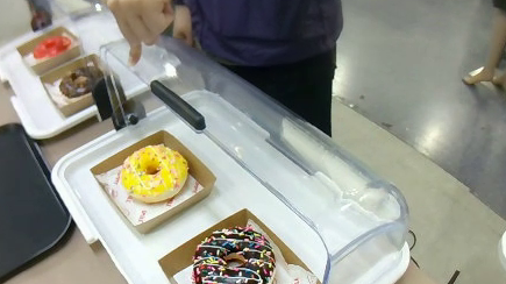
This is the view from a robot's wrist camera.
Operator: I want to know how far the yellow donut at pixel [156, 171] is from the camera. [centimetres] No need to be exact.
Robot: The yellow donut at pixel [156, 171] sits 60 cm from the camera.
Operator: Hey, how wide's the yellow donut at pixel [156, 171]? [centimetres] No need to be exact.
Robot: Side to side, the width of the yellow donut at pixel [156, 171] is about 9 cm.
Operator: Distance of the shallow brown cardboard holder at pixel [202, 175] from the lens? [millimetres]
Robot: The range from the camera to the shallow brown cardboard holder at pixel [202, 175] is 574 mm.
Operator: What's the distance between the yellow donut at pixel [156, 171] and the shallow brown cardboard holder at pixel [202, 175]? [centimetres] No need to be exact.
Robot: The segment joining the yellow donut at pixel [156, 171] and the shallow brown cardboard holder at pixel [202, 175] has a length of 7 cm.
